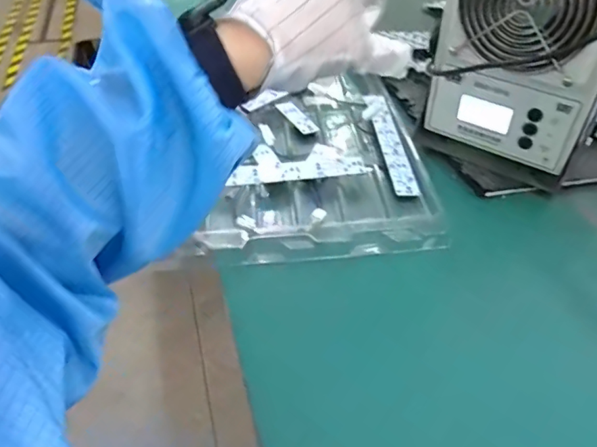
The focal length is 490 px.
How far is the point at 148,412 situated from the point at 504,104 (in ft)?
3.299

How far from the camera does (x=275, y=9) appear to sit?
10.87 inches

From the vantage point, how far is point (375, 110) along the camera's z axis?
60.7cm

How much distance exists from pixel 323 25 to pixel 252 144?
79mm

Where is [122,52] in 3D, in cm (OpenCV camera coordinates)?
(-9.0, -8.7, 25.3)

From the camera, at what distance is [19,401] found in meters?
0.208

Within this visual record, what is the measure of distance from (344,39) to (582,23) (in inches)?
9.33

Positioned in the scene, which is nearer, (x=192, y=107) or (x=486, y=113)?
(x=192, y=107)

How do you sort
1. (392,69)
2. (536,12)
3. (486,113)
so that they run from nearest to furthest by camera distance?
(392,69)
(536,12)
(486,113)

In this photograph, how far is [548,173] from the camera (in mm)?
505

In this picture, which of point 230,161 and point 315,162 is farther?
point 315,162

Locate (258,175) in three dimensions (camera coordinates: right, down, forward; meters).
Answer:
(-0.040, -0.049, 0.500)

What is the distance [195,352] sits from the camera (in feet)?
3.966

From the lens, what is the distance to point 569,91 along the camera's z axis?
16.88 inches

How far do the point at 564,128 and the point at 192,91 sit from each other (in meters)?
0.376

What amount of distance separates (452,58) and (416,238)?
181mm

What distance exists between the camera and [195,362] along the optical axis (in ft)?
3.914

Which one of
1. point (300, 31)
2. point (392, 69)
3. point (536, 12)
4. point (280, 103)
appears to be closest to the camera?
point (300, 31)

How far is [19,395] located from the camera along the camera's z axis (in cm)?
20.9

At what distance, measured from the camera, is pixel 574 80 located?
42.2 cm

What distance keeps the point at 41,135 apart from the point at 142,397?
40.58 inches

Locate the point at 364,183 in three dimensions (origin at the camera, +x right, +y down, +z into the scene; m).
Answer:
(0.068, -0.041, 0.512)

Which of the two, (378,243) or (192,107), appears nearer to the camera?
(192,107)
